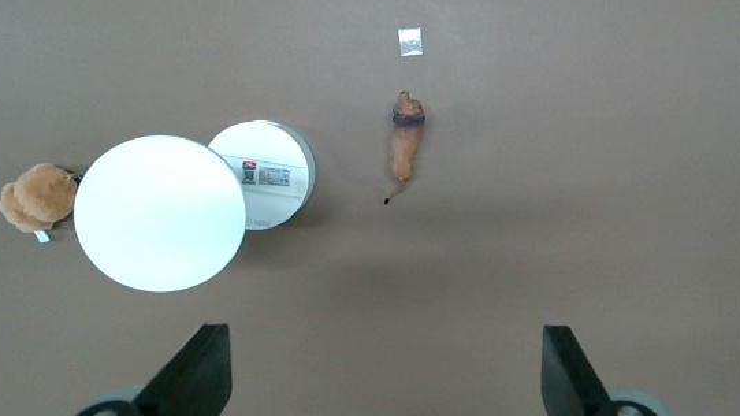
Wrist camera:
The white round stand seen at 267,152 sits 43.5 cm from the gripper's fingertips.
